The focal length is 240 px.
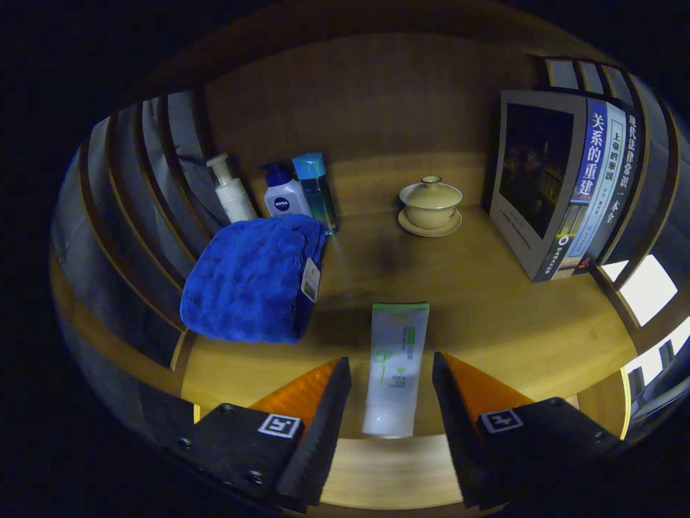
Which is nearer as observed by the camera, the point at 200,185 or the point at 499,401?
the point at 499,401

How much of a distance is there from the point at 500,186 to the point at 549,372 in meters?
0.29

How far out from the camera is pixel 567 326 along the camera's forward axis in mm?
167

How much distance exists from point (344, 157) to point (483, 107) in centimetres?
23.4

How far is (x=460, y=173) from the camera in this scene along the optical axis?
335 mm

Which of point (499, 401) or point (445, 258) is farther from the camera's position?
point (445, 258)

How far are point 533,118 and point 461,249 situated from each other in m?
0.23

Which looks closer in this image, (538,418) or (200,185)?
(538,418)

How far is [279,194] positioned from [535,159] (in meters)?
0.35

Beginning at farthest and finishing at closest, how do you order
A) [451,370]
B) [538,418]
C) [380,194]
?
1. [380,194]
2. [451,370]
3. [538,418]

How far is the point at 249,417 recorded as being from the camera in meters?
0.07

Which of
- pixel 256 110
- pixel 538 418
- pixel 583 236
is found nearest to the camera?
pixel 538 418

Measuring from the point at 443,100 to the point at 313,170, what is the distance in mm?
221

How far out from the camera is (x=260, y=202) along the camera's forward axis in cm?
41.4

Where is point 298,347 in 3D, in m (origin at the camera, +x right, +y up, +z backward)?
(-0.056, -0.112, -0.244)

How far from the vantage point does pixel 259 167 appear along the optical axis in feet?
1.16

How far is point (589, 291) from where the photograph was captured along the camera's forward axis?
7.20 inches

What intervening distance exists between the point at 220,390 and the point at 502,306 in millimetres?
361

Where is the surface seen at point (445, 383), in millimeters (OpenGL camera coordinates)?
(51, -77, -101)

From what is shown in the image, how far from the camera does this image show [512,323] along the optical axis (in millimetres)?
201

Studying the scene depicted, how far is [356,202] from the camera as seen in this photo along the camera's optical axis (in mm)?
403

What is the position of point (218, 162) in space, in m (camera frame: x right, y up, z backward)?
(-0.206, 0.171, -0.303)

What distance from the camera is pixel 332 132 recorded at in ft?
0.99
